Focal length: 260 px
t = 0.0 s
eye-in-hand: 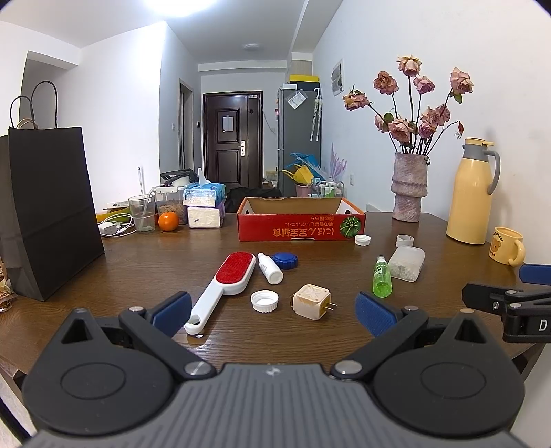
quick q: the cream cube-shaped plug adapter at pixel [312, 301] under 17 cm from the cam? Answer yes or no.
no
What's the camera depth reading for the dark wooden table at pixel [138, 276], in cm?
I'd say 46.2 cm.
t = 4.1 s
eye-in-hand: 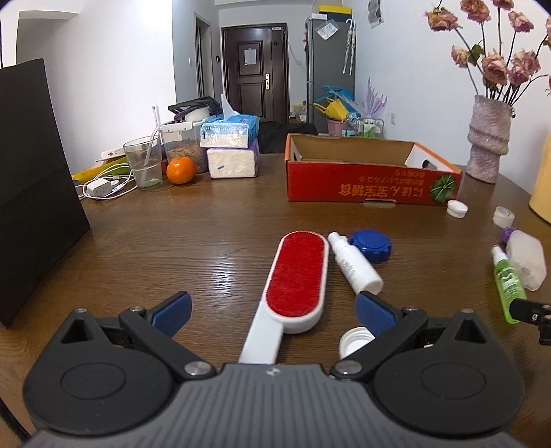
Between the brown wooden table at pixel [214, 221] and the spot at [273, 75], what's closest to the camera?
The brown wooden table at pixel [214, 221] is closer to the camera.
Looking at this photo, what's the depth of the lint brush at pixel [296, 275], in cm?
It's 23.8 cm away.
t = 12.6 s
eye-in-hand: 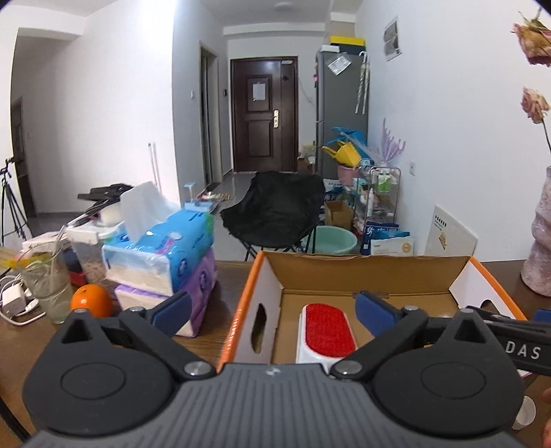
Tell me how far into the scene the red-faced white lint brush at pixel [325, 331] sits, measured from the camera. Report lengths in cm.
Roughly 23.2 cm.
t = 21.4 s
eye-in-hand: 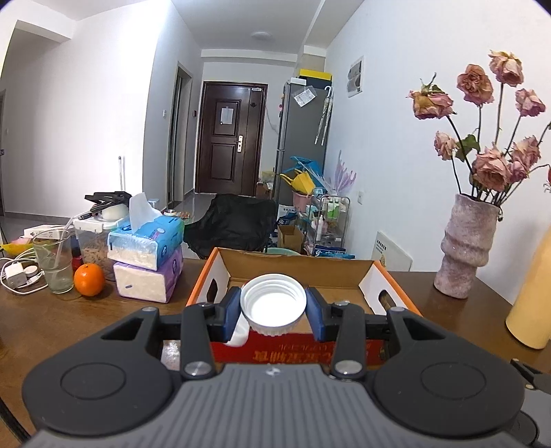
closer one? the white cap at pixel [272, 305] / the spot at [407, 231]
The white cap at pixel [272, 305], by the look of it.
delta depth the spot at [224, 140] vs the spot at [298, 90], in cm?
Depth difference is 175.3 cm.
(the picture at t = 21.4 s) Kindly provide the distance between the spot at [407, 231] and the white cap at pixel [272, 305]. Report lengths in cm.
Best guess: 126.4 cm.
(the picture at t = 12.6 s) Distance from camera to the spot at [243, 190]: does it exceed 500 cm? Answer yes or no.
no
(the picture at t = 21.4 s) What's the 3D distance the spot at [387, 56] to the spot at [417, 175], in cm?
Somewhere around 93.4 cm.
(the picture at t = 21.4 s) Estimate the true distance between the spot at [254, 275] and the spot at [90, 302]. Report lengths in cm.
32.6 cm or so.
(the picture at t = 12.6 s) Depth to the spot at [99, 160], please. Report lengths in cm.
It's about 238.5 cm away.
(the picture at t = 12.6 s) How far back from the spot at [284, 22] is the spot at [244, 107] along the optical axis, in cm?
91.0 cm.
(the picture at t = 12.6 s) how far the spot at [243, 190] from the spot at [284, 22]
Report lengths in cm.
Best guess: 292.3 cm.
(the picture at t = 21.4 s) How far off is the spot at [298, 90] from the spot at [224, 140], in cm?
The distance is about 211.3 cm.
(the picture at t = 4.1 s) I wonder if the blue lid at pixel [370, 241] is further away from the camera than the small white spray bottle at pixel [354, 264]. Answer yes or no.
yes
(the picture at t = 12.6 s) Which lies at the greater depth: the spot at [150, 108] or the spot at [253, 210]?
The spot at [150, 108] lies farther out.
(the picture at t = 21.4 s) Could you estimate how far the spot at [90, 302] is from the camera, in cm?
Depth: 36.2 cm.
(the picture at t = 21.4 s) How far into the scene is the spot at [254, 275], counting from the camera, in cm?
51.2 cm.
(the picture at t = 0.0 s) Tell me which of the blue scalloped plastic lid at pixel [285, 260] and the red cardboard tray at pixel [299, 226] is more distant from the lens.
The red cardboard tray, by depth.
